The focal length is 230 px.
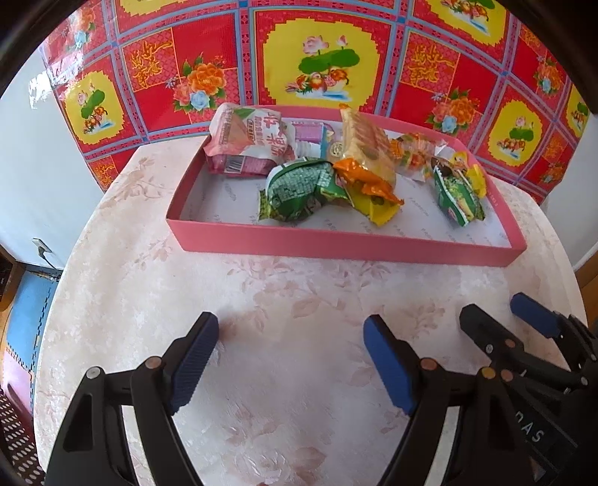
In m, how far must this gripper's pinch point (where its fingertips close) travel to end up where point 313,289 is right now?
0.022

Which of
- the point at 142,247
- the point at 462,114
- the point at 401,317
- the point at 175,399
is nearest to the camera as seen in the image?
the point at 175,399

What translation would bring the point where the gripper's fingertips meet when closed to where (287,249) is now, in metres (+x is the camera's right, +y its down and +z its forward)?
(-0.001, -0.038, 0.009)

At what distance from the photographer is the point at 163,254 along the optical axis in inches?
5.93

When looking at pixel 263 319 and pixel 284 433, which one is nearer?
pixel 284 433

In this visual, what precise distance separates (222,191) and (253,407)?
0.159m

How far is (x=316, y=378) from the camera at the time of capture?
11.2cm

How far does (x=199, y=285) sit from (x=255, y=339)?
0.051 meters

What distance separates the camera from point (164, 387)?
0.061m

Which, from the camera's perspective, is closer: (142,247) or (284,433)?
(284,433)

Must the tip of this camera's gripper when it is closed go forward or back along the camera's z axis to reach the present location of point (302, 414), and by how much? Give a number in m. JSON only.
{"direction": "back", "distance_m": 0.029}

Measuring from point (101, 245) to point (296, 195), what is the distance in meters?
0.171

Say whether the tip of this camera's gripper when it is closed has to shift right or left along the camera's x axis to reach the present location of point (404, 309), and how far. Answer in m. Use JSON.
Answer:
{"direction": "right", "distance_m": 0.075}

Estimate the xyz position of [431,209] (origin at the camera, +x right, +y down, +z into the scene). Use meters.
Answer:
(0.130, -0.042, 0.177)

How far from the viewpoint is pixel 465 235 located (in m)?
0.164

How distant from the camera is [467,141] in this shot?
0.684 ft

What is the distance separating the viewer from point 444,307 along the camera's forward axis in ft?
0.433

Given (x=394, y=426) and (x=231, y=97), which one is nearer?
(x=394, y=426)

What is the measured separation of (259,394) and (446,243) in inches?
5.63

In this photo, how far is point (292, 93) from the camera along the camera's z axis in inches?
7.79

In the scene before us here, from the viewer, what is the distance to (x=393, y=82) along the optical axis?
0.172m

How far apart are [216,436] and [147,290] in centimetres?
10.5

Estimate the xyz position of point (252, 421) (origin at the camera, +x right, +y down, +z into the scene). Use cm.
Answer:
(-2.0, 9.0, 9.9)

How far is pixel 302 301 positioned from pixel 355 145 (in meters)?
0.106

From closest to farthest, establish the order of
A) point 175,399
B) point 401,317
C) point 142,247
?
point 175,399 → point 401,317 → point 142,247

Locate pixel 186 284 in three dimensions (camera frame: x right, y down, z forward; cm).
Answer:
(-6.8, 2.0, 13.9)

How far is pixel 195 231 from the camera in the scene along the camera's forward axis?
12.8 cm
